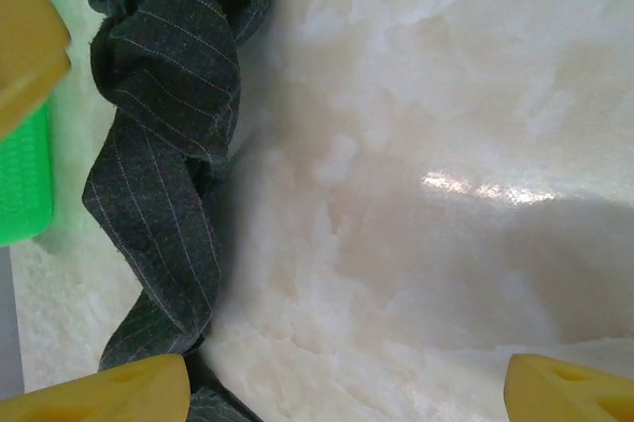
Query: How far in the gripper's pointing direction does the sleeve @ (160, 169) lie beyond the fingertips? Report lengths in meters.
Result: ~0.09 meters
Query: quick one: wrist camera frame, up or down for the fingers to point at the sleeve @ (160, 169)
Result: up
Query: Q: lateral offset of the sleeve @ (160, 169) from the end effector's fingertips. Report lengths in meters.
Result: 0.07 meters to the left
